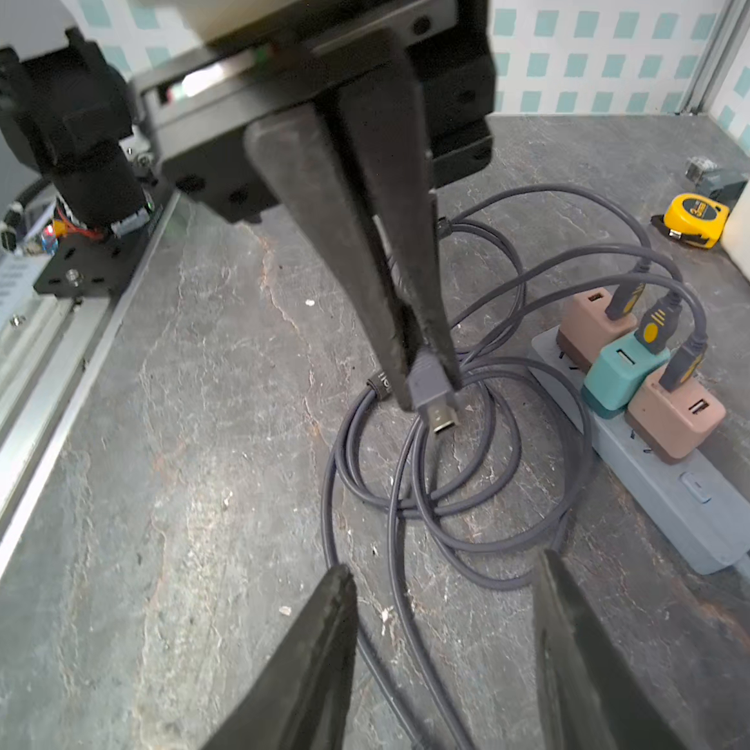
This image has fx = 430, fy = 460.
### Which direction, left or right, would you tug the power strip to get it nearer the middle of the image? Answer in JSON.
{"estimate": "left"}

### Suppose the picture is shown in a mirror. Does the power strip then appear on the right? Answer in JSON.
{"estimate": "no"}

